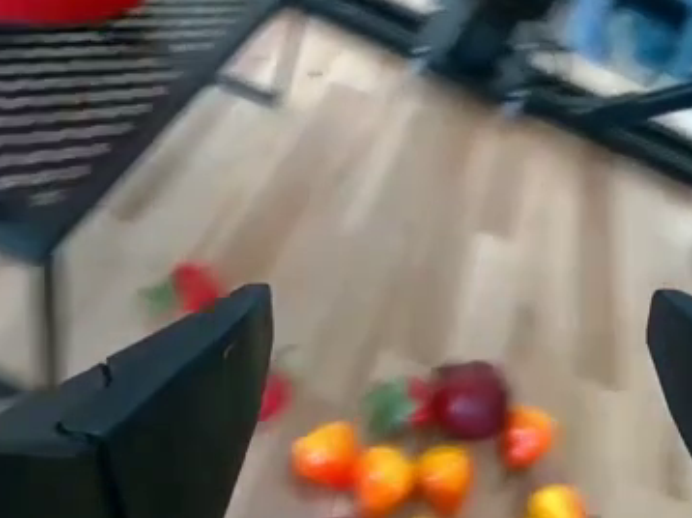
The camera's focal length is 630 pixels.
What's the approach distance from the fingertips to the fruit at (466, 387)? 22.4 cm.
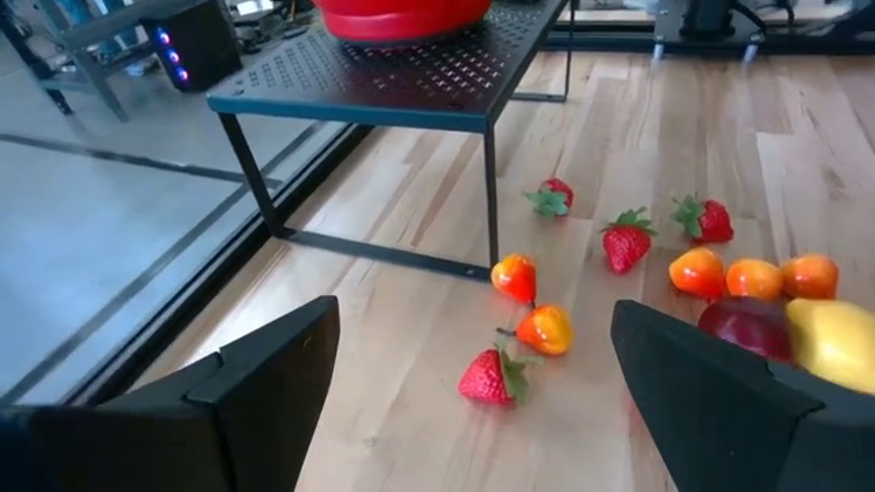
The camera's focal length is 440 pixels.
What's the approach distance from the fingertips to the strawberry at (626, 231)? 21.2 cm.
